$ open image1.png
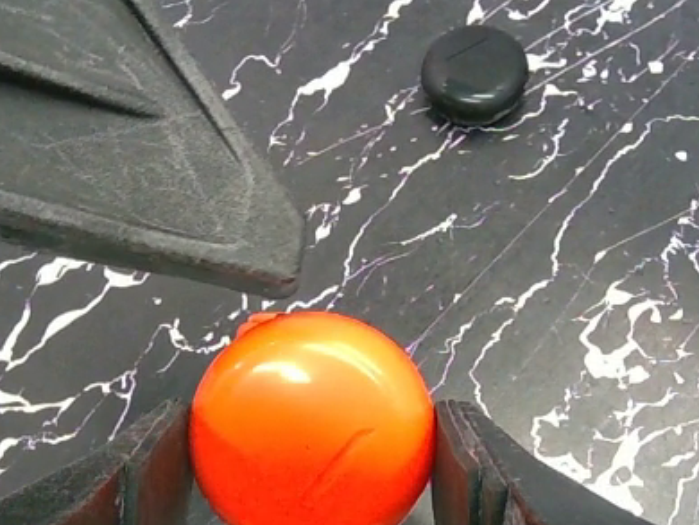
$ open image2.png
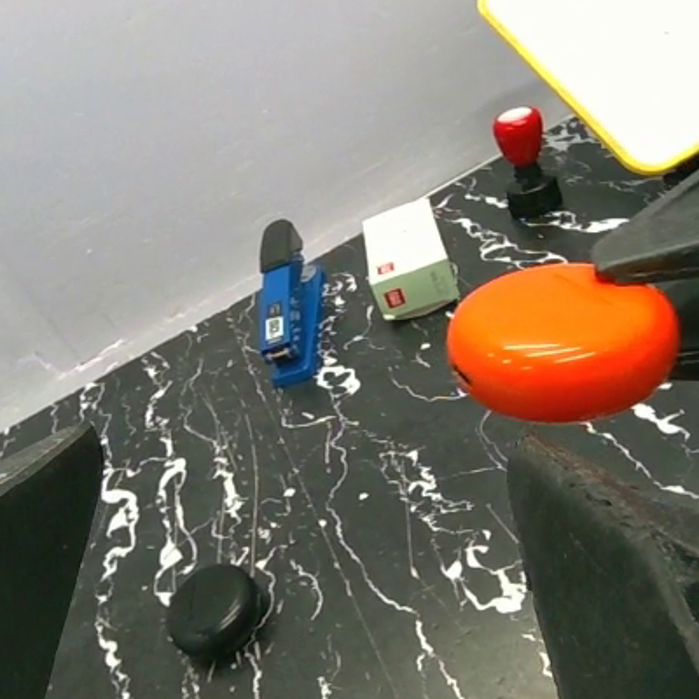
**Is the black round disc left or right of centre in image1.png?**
right

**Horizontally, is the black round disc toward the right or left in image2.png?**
left

